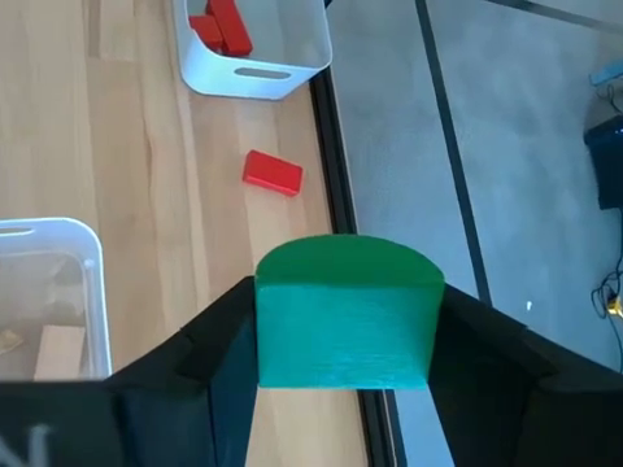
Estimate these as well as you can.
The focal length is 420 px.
### If the camera's view of one object were obstructed by the other after lining them up, which would be doing the obstructing, the green block at pixel (349, 289) or the red block at pixel (271, 174)?
the green block

### Imagine walking toward the camera from a point far beyond both objects along its line of sight. Which would you reach second, the red block at pixel (271, 174) or the green block at pixel (349, 289)?
the green block

### Picture a shutter sliding up over the image from the bottom. Which gets covered first: the green block at pixel (349, 289) or the red block at pixel (271, 174)?
the green block

